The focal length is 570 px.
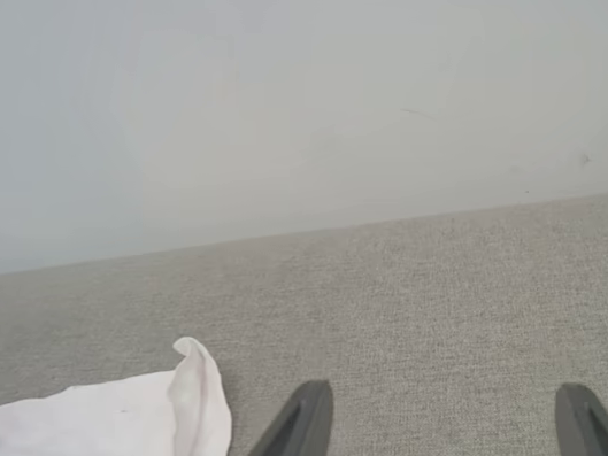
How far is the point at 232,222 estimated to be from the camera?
557mm

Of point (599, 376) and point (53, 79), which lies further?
point (53, 79)

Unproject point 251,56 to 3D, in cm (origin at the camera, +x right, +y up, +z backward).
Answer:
(-3.7, 13.2, -48.2)

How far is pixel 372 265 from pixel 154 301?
0.12m

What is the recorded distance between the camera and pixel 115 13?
48.4cm

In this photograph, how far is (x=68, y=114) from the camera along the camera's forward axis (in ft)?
1.74

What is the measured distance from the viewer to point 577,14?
16.56 inches

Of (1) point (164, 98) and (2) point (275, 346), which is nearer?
(2) point (275, 346)

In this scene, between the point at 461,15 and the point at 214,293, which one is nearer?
the point at 214,293

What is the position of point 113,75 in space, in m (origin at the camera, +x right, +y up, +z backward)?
(-0.145, 0.118, -0.508)

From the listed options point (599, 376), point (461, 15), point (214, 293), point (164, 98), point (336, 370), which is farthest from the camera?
point (164, 98)

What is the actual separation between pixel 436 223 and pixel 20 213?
411 millimetres

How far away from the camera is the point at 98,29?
1.616ft

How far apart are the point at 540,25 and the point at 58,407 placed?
1.324 ft

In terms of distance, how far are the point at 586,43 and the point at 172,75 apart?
0.33 metres

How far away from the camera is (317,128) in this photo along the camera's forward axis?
19.71 inches

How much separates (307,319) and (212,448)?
0.08 metres

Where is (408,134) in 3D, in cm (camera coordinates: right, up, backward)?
(8.9, 7.9, -48.9)

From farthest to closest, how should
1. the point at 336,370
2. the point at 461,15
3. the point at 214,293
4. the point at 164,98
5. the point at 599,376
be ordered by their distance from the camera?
the point at 164,98 > the point at 461,15 > the point at 214,293 > the point at 336,370 > the point at 599,376

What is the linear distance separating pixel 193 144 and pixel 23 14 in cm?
14.7

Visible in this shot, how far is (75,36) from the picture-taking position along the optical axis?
0.50 m

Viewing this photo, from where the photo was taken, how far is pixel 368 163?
1.665ft

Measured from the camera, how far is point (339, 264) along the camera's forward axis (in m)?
0.32
